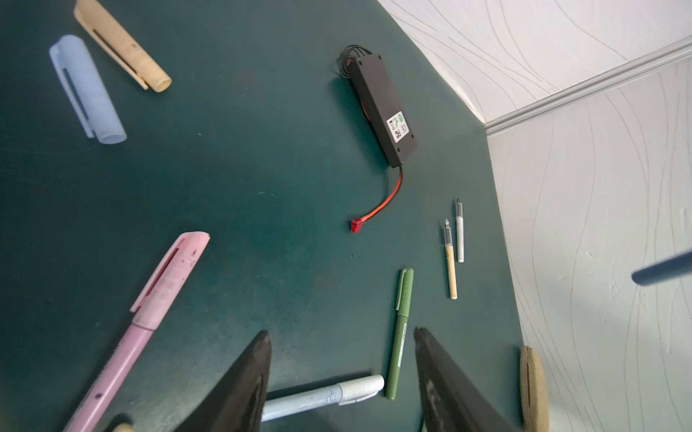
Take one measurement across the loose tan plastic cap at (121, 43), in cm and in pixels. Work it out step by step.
Physical span ≈ 1.8 cm
Opposite edges: (109, 55), (130, 36)
Span in the image = √((130 − 109)² + (55 − 36)²) = 28 px
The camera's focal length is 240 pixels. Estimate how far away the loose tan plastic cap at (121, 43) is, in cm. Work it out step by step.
Distance from the camera = focal length × physical span ÷ span in the image = 240 × 1.8 ÷ 28 = 15.4 cm
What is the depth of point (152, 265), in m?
0.15
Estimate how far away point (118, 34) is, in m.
0.15
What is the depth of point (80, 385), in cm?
12.3
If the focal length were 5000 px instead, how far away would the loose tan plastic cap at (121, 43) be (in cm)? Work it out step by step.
Distance from the camera = focal length × physical span ÷ span in the image = 5000 × 1.8 ÷ 28 = 321.4 cm
